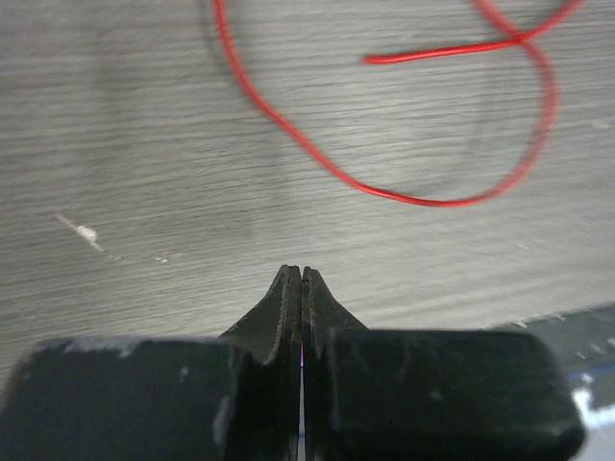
Report the depth value at the spot at pixel (200,133). Use inches. Leave out the unit.
6.4
Please tell me the depth of the spot at pixel (370,236) as seen from the camera. Use inches. Leave out the unit.
7.9
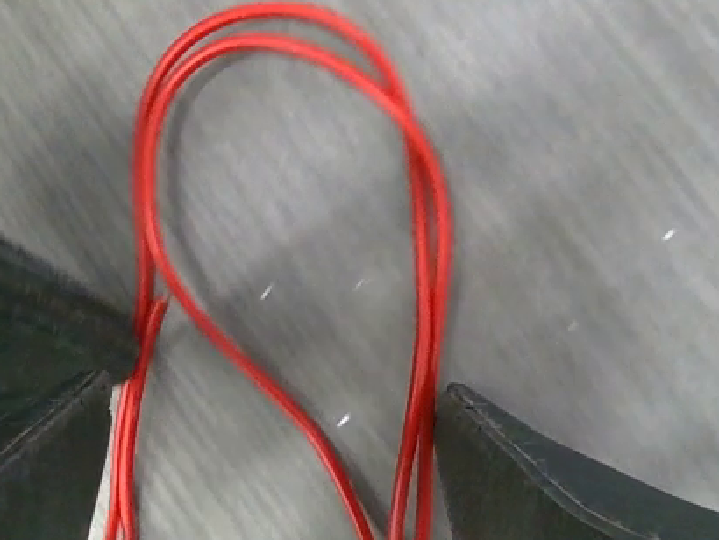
Report the depth value at the spot at pixel (683,416). Use inches. Leave out the unit.
5.7
Please tell me the depth of the spot at pixel (569,179) as seen from the camera. Use inches. Leave out the unit.
5.8
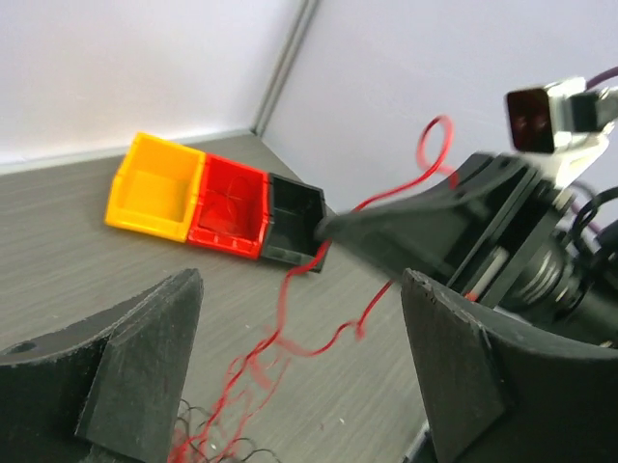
Report the depth value at the spot at pixel (560,124). Use inches. Leave out the unit.
8.6
Please tell me the depth of the spot at pixel (594,40) as seen from the camera. Use inches. Leave out the unit.
21.9
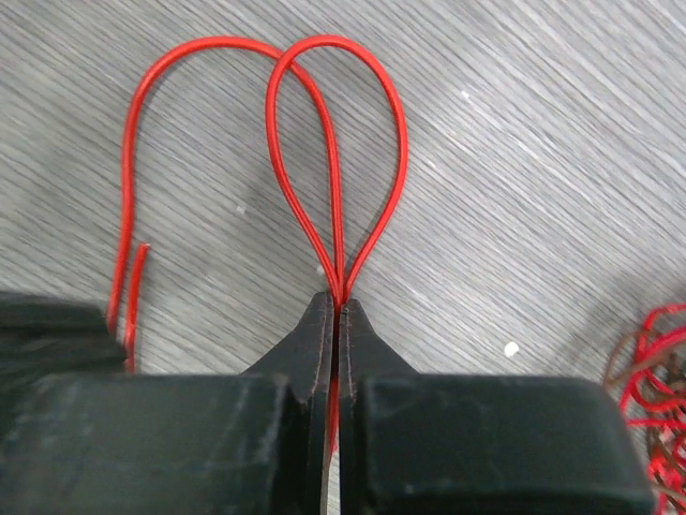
Report the depth value at the spot at pixel (147,223). Use inches. Leave out the unit.
5.5
Please tell me the depth of the spot at pixel (150,130) as seen from the camera. Use inches. Leave out the unit.
5.3
